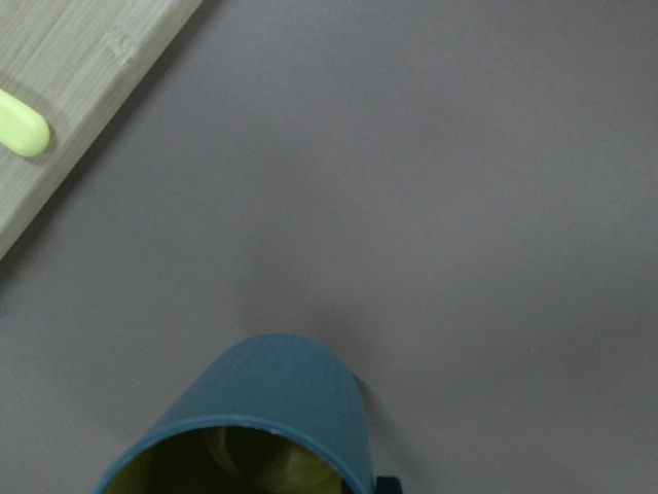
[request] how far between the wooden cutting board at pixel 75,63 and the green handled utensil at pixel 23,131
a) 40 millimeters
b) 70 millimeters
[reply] a
